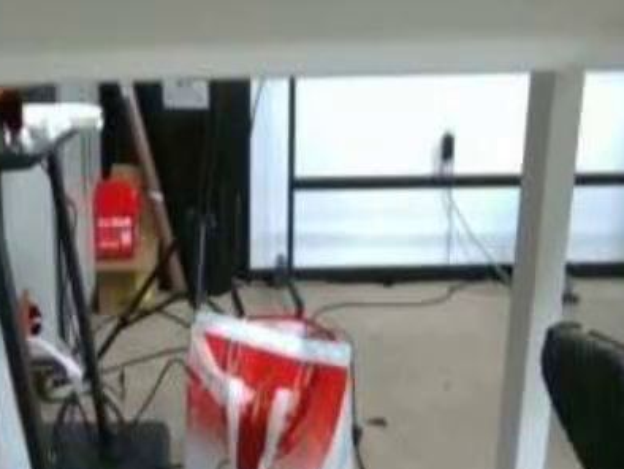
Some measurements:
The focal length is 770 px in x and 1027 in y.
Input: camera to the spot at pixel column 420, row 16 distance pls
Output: 0.9 feet
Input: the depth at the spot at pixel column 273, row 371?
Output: 4.5 feet
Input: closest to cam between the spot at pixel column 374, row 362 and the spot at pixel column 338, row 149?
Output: the spot at pixel column 374, row 362
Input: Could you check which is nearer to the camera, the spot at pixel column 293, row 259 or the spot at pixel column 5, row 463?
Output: the spot at pixel column 5, row 463
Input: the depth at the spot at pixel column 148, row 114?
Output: 9.4 feet
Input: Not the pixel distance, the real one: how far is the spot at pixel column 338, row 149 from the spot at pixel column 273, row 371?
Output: 5.8 feet
